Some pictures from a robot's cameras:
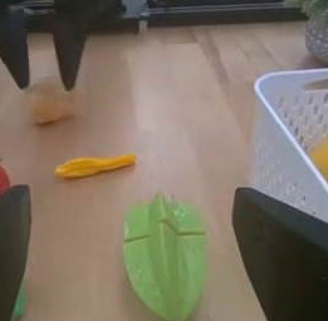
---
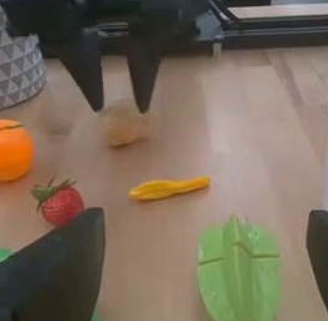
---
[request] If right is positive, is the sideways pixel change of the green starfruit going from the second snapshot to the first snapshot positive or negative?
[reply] negative
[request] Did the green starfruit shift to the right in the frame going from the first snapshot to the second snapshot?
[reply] yes
